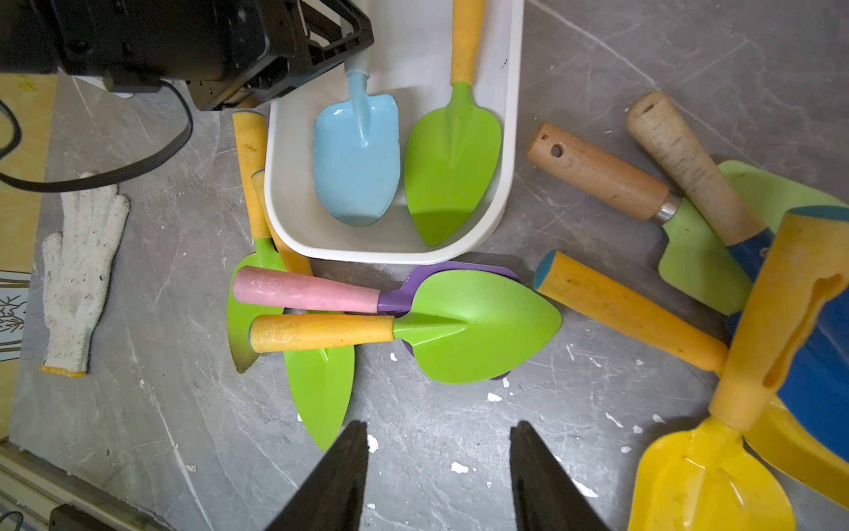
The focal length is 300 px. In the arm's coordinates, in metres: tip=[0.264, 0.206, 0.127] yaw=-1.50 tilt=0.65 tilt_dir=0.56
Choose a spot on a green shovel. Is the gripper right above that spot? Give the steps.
Green shovel: pixel (479, 323)
Where the gripper would land: (485, 367)
Error right in the image ≈ -0.006 m
Error up in the image ≈ 0.026 m
Image right, in the arm's axes = (cos(yaw), sin(yaw)) = (cos(-1.50), sin(-1.50)) = (0.071, -0.997)
Image up, in the arm's axes = (-sin(yaw), cos(yaw)) = (0.997, 0.071)
Move = error right × image right + error up × image up = -0.006 × (0.071, -0.997) + 0.026 × (0.997, 0.071) = (0.025, 0.008) m
New position = tip + move = (0.264, 0.206) + (0.025, 0.008) = (0.289, 0.214) m
Distance to move = √(0.025² + 0.008²) = 0.026 m
Lined up (within 0.02 m)? 0.026 ≥ 0.02, so no
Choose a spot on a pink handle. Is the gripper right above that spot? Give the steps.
Pink handle: pixel (261, 286)
Where the gripper would land: (485, 367)
Error right in the image ≈ -0.151 m
Error up in the image ≈ 0.048 m
Image right, in the arm's axes = (cos(yaw), sin(yaw)) = (cos(-1.50), sin(-1.50)) = (0.071, -0.997)
Image up, in the arm's axes = (-sin(yaw), cos(yaw)) = (0.997, 0.071)
Move = error right × image right + error up × image up = -0.151 × (0.071, -0.997) + 0.048 × (0.997, 0.071) = (0.037, 0.154) m
New position = tip + move = (0.264, 0.206) + (0.037, 0.154) = (0.301, 0.360) m
Distance to move = √(0.037² + 0.154²) = 0.158 m
Lined up (within 0.02 m)? 0.158 ≥ 0.02, so no
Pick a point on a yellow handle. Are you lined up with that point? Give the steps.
Yellow handle: pixel (464, 37)
Where the gripper would land: (485, 367)
Error right in the image ≈ -0.011 m
Error up in the image ≈ 0.205 m
Image right, in the arm's axes = (cos(yaw), sin(yaw)) = (cos(-1.50), sin(-1.50)) = (0.071, -0.997)
Image up, in the arm's axes = (-sin(yaw), cos(yaw)) = (0.997, 0.071)
Move = error right × image right + error up × image up = -0.011 × (0.071, -0.997) + 0.205 × (0.997, 0.071) = (0.204, 0.026) m
New position = tip + move = (0.264, 0.206) + (0.204, 0.026) = (0.468, 0.232) m
Distance to move = √(0.204² + 0.026²) = 0.206 m
Lined up (within 0.02 m)? 0.206 ≥ 0.02, so no
